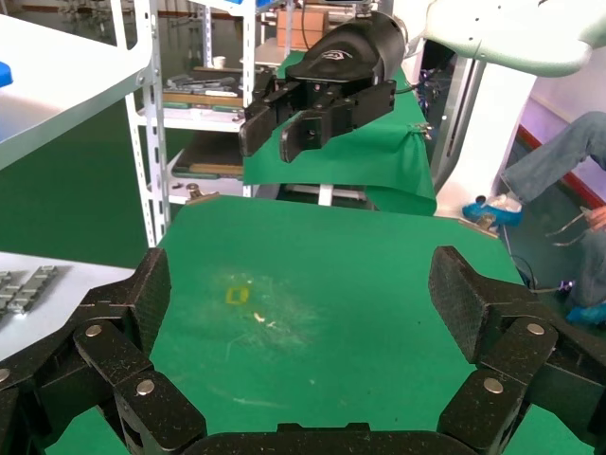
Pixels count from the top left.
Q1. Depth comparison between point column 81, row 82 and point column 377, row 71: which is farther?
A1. Point column 81, row 82

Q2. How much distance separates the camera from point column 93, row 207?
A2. Roughly 206 centimeters

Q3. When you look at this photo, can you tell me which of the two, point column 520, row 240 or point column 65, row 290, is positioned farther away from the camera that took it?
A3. Point column 520, row 240

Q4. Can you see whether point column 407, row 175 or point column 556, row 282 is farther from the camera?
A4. Point column 556, row 282

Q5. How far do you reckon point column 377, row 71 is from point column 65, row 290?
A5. Roughly 62 centimeters

